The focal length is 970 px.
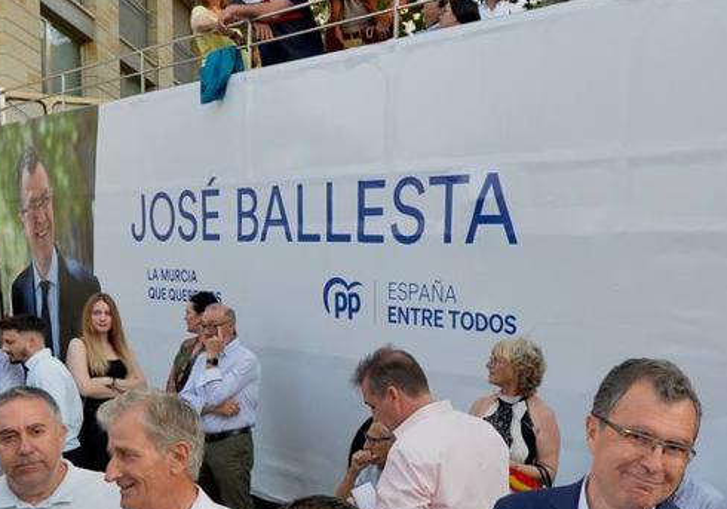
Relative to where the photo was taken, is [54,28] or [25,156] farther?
[54,28]

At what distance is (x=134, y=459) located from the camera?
2725mm

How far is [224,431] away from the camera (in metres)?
6.80

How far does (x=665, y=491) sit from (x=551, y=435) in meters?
2.22

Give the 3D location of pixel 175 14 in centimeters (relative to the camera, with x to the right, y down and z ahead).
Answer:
(-509, -637, 2735)

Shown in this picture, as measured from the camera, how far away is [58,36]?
19577mm

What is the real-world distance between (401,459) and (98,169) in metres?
6.62

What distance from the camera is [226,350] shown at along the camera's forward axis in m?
6.88

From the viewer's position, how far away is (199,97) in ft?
27.3

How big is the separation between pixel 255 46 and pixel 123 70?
590 inches

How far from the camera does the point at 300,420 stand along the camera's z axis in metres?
7.51

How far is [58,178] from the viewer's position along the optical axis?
10110 millimetres

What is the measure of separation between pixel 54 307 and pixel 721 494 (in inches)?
294

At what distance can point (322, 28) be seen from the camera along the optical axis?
7459 millimetres

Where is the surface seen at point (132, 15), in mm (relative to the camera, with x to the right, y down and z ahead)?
(-5392, -5460, 23547)

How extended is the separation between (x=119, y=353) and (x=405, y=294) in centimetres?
238

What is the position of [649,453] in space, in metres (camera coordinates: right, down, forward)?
(0.70, 0.49, 2.36)

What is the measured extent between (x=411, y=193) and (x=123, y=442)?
407cm

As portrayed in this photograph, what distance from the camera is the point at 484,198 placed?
6.12 m
